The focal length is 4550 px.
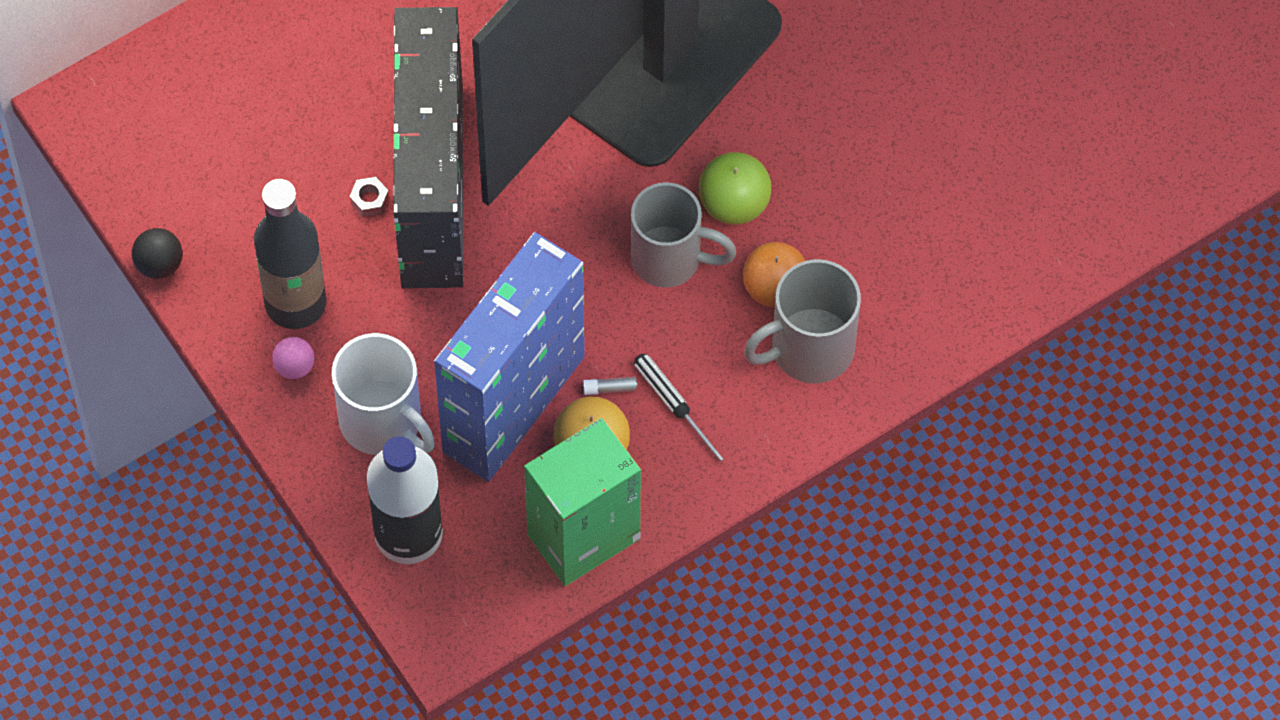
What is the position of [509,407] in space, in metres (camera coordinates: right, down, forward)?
(-0.121, 0.044, 4.216)

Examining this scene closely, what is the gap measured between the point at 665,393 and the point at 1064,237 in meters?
0.424

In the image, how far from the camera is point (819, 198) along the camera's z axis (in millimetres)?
4425

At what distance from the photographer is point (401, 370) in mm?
4299

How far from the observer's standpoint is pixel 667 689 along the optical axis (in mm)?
5222

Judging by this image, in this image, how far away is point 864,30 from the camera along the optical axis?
4.501 metres

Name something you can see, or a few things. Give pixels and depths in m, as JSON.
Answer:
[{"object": "box", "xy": [428, 147], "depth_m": 4.261}, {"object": "bottle", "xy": [404, 502], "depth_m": 4.139}]

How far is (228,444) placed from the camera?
5.345 metres

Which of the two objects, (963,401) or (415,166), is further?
(963,401)

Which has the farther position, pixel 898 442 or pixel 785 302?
pixel 898 442

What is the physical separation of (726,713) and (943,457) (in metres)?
0.410

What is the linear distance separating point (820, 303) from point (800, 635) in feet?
3.168

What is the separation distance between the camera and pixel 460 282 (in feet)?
14.346

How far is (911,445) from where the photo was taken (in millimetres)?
5348

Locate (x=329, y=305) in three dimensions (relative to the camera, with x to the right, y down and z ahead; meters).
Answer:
(-0.298, -0.052, 4.376)

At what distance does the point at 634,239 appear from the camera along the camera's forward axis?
14.212 feet

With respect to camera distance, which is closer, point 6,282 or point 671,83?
point 671,83

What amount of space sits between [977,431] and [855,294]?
110.7 cm
